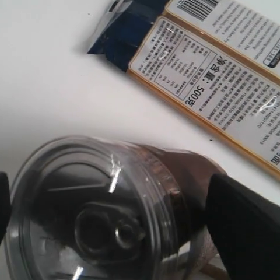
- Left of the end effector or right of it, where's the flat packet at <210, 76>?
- Right.
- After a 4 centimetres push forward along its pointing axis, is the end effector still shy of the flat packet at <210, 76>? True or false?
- True.
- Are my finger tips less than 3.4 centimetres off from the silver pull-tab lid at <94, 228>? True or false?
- True.
